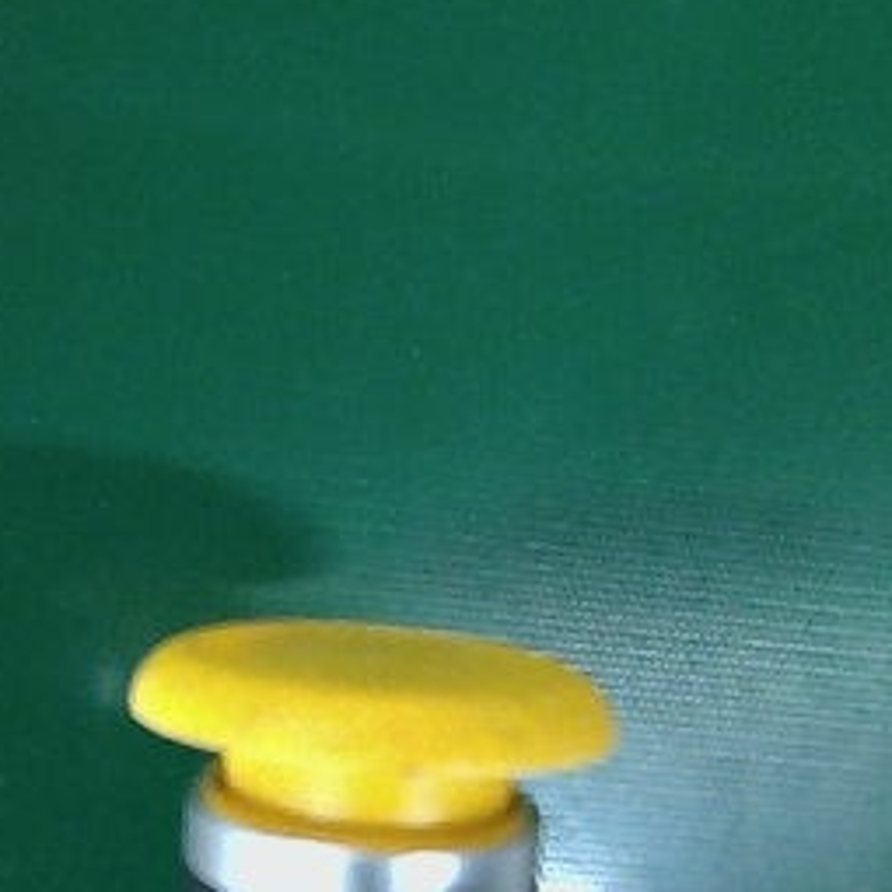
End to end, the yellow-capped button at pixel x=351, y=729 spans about 0.043 meters.
